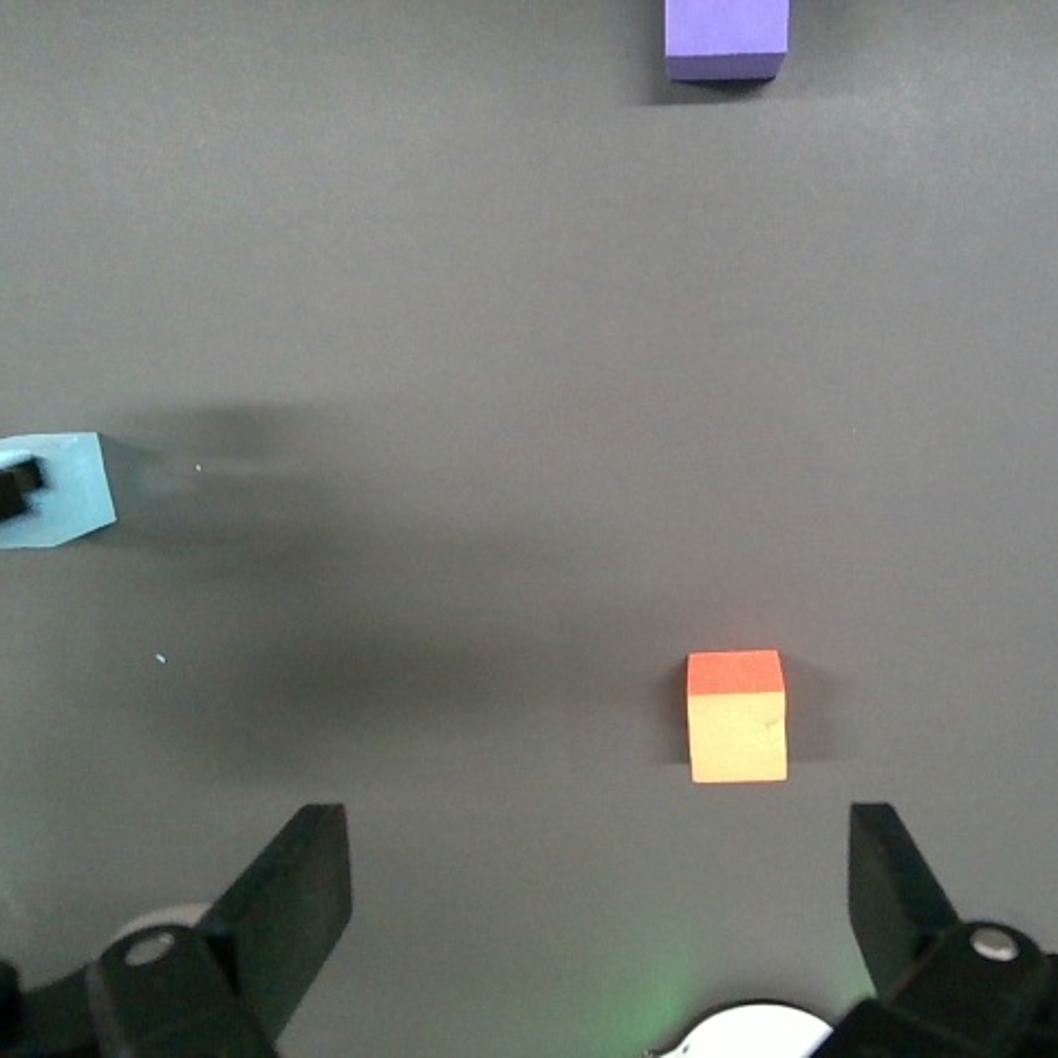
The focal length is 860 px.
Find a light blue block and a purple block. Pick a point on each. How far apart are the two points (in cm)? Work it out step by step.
Light blue block: at (71, 505), depth ≈ 54.5 cm
Purple block: at (717, 38), depth ≈ 42.6 cm
Gap in the image plane ≈ 46.7 cm
Depth gap = 54.5 - 42.6 = 11.9 cm
Straight-line distance = √(gap in the image plane² + depth gap²) = √(46.7² + 11.9²) = 48.2 cm
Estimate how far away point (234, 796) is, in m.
0.65
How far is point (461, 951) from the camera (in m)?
0.67
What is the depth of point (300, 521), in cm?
57.7
